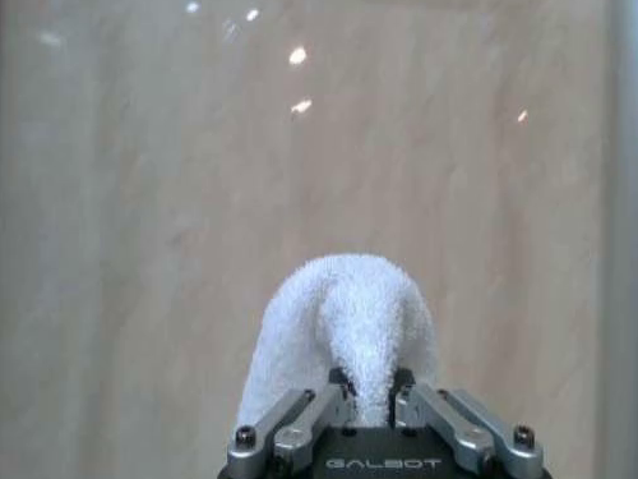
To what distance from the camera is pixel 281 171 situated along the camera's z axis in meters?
0.349

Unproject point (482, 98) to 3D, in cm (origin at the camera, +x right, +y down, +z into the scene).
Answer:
(14.5, -9.2, 35.1)

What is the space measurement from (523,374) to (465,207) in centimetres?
12.1

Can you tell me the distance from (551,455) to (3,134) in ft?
1.638

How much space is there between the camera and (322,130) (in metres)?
0.350

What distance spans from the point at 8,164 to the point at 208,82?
0.167 metres

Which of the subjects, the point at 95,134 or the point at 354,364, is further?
the point at 95,134

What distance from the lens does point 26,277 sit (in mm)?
347

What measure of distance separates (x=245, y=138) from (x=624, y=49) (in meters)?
0.342

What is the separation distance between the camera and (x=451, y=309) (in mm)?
346

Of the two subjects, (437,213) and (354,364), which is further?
(437,213)

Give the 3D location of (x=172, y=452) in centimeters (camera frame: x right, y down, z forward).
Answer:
(-11.8, 13.1, 34.3)

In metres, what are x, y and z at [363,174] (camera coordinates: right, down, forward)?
(0.039, -0.041, 0.350)

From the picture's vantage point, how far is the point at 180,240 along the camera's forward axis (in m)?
0.348

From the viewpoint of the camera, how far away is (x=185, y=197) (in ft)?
1.142

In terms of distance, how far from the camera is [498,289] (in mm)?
347

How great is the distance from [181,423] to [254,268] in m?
0.112

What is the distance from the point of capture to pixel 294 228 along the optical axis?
0.348m

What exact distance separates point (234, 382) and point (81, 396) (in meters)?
0.123

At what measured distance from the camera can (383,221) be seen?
348mm

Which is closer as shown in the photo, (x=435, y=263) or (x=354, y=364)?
(x=354, y=364)
